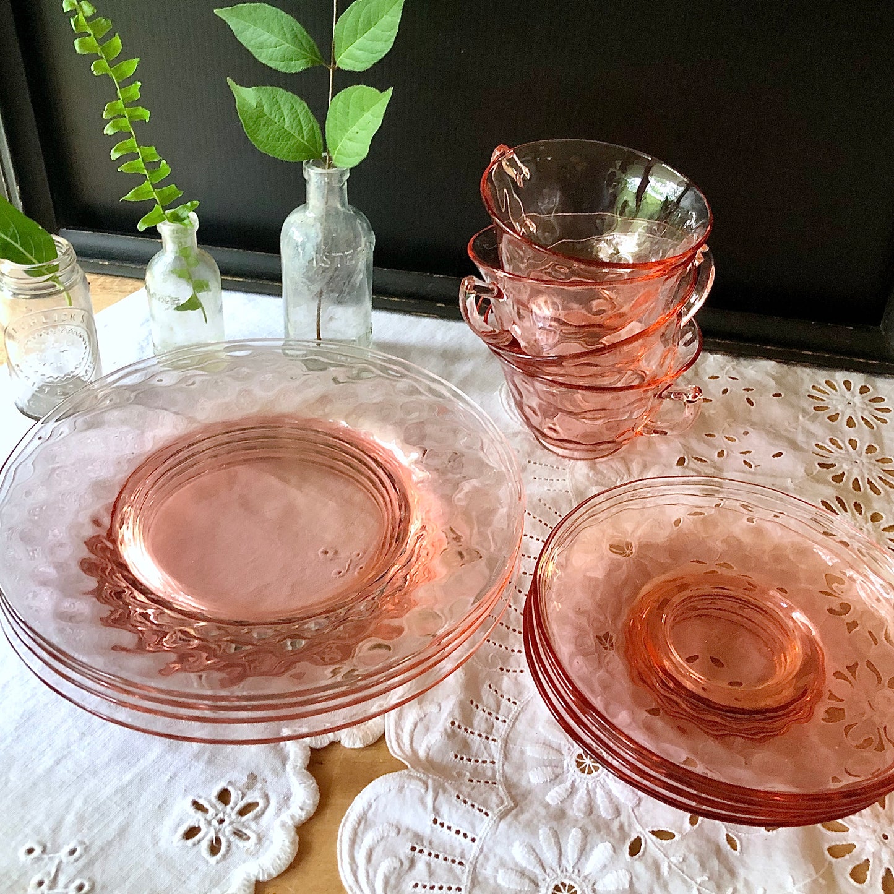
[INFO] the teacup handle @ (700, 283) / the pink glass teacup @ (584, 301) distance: 5.6 centimeters.
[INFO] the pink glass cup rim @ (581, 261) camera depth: 51.0 centimeters.
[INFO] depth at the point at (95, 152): 68.7 centimeters.
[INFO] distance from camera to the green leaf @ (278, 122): 57.1 centimeters.
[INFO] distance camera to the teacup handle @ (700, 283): 56.4 centimeters.
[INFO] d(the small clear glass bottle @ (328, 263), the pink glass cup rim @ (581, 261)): 14.6 centimeters.
